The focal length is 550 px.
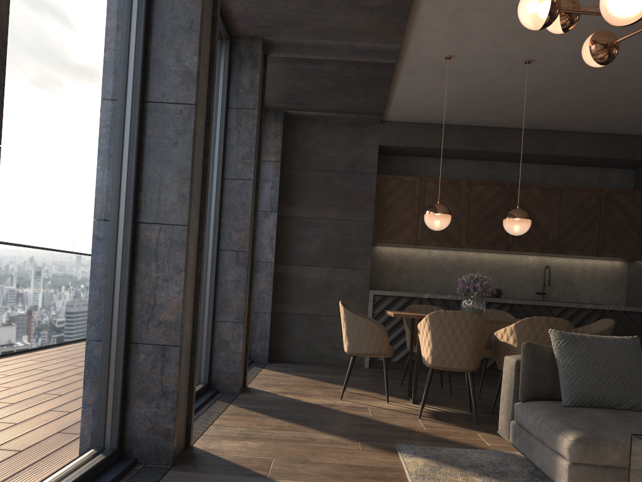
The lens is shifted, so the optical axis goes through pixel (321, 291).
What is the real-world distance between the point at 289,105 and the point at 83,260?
15.0ft

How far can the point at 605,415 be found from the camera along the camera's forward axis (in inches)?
111

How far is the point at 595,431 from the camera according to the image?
2592 mm

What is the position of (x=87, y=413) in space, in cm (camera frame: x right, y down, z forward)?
(-103, 53, 243)

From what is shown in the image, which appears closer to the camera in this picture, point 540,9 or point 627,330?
point 540,9

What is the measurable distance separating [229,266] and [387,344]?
4.88 ft

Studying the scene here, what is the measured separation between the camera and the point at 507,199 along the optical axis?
6.96 meters

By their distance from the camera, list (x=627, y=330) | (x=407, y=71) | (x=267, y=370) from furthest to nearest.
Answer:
1. (x=627, y=330)
2. (x=267, y=370)
3. (x=407, y=71)

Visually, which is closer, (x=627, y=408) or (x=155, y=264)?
(x=155, y=264)

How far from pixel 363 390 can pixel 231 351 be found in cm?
135

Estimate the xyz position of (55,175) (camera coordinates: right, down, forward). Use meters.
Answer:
(-0.97, -0.43, 2.03)

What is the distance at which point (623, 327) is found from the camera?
6.68 metres

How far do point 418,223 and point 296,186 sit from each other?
1601 mm

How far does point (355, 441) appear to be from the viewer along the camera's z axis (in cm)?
344

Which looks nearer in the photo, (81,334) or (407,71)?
(81,334)

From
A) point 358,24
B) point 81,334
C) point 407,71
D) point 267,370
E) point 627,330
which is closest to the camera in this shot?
point 81,334

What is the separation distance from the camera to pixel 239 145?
183 inches

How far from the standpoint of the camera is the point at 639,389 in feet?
9.90

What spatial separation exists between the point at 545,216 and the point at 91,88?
6.00 m

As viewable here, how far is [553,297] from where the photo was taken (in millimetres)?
7294

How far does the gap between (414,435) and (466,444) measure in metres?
0.34

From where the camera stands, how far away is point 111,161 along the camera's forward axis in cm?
252

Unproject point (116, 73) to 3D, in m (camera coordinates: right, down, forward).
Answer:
(-0.92, -0.99, 2.50)
